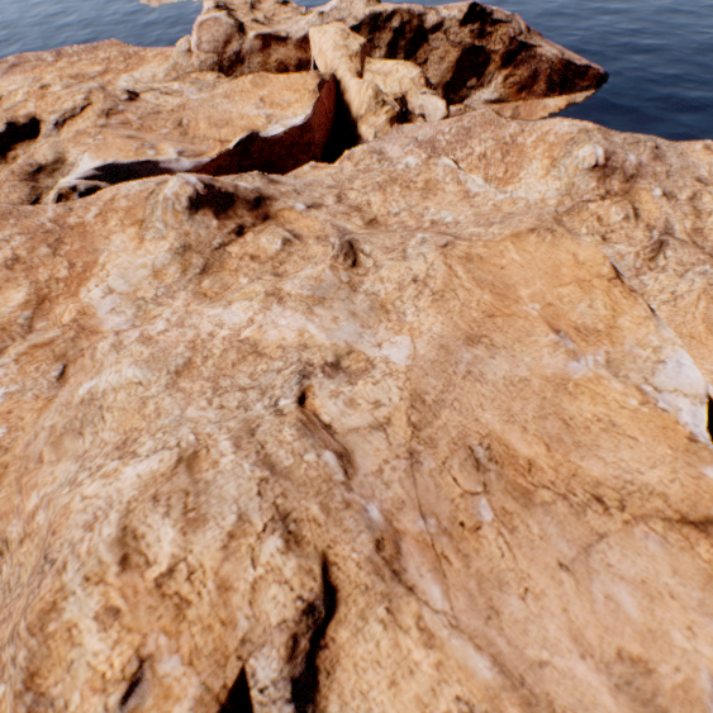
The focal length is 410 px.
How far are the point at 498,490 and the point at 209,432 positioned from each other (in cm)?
902

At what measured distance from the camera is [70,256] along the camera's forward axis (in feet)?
66.9

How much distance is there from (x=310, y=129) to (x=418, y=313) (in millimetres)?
25952

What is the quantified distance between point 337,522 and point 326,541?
53 centimetres

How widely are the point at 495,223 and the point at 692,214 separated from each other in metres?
18.4

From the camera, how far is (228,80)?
144 ft

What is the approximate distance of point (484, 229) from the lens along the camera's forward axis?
60.8ft

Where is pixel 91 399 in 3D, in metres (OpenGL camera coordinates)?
(-10.02, -1.60, -15.45)

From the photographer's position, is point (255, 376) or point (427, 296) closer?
point (255, 376)

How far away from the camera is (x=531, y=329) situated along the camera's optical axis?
49.6 feet

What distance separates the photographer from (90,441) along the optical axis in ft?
47.4

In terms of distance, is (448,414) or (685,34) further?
(685,34)

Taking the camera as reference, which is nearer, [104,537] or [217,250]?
[104,537]

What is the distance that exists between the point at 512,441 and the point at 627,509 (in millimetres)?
3507

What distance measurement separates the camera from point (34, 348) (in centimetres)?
1739

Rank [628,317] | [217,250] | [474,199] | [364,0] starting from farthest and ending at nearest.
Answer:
[364,0] → [474,199] → [217,250] → [628,317]

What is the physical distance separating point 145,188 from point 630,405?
2639 centimetres

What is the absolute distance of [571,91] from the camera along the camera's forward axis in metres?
51.9

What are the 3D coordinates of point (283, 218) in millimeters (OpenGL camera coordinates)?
(-4146, 7839, -22569)

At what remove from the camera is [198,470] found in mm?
11411

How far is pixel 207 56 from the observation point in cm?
4670

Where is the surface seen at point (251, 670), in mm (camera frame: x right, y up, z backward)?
(-2364, -7046, -9473)

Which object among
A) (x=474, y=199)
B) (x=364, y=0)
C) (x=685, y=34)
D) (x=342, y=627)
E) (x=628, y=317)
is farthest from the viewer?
(x=685, y=34)
